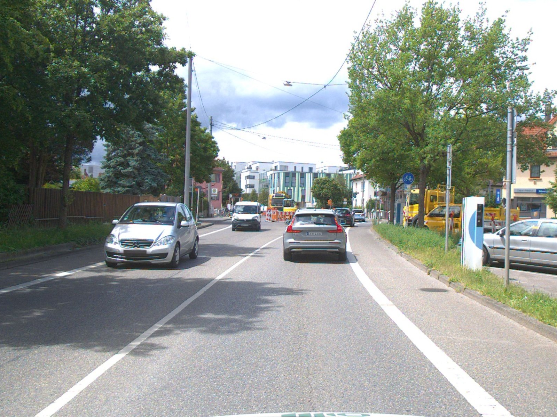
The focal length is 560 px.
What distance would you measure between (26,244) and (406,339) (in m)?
12.2

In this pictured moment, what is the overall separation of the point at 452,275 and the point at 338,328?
5.64 meters

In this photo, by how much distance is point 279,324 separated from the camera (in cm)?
739

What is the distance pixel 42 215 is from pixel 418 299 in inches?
778

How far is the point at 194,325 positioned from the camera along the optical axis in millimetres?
7275

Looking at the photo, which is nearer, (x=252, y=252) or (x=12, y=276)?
(x=12, y=276)

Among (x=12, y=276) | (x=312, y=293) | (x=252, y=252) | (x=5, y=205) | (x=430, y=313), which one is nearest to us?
(x=430, y=313)

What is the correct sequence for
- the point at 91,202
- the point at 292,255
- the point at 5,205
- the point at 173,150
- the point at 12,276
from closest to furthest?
the point at 12,276 → the point at 292,255 → the point at 5,205 → the point at 91,202 → the point at 173,150

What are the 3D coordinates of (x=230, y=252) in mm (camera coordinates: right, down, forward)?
(-1655, 1435, 19376)

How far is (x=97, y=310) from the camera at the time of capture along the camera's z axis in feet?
27.8

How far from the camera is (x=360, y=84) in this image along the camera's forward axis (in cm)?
2894

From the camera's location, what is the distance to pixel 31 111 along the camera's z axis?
68.6ft

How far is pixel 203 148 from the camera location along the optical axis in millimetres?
54259

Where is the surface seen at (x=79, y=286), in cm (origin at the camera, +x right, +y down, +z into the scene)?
(-380, 141, 1085)

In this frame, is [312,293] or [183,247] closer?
[312,293]

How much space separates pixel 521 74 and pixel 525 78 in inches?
27.7

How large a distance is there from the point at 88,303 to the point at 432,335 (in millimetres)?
5379

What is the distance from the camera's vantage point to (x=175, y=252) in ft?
46.5

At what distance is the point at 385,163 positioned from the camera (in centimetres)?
4185

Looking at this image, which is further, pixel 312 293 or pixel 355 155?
pixel 355 155

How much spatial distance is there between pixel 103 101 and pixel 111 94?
2.50 feet

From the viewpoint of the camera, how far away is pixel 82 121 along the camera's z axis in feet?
57.1

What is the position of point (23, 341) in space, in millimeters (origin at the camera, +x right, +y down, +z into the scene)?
(-2901, 1449, 6513)
